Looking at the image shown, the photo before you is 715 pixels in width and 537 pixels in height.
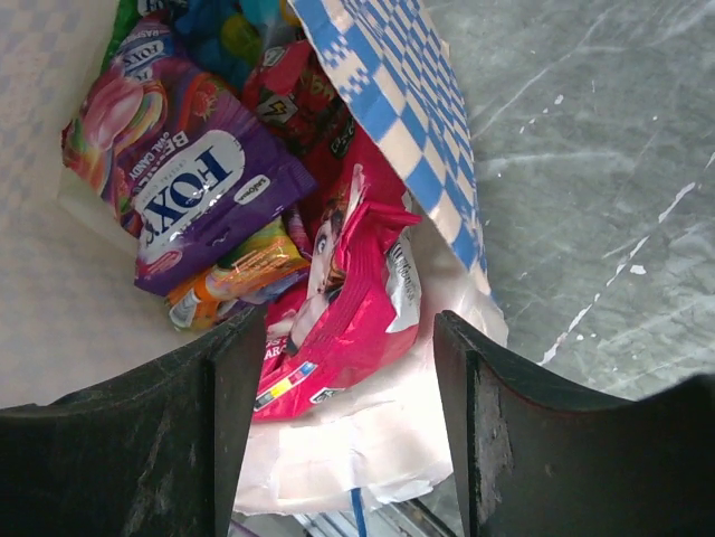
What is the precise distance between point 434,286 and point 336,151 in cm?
9.9

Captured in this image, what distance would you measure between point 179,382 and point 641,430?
0.077 metres

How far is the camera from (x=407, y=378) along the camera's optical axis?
0.235 meters

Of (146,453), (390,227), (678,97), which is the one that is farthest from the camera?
(678,97)

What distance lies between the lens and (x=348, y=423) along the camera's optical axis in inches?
9.12

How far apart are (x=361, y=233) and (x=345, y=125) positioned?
4.02 inches

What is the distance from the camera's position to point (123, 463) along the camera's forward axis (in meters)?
0.064

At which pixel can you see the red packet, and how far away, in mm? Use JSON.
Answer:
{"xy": [358, 280], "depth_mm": 185}

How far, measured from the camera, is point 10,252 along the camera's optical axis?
0.852ft

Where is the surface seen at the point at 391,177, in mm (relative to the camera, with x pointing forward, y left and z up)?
(198, -12, 39)

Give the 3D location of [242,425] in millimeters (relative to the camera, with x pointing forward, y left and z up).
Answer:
(125, 35, -46)

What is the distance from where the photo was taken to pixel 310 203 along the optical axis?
0.879 ft

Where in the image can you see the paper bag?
[390, 101]

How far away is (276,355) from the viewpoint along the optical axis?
0.238m

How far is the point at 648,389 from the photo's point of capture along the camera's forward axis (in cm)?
29.6

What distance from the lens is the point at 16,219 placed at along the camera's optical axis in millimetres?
276

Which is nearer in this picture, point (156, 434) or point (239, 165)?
point (156, 434)

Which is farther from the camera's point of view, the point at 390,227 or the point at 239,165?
the point at 239,165

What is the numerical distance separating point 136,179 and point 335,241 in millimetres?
138
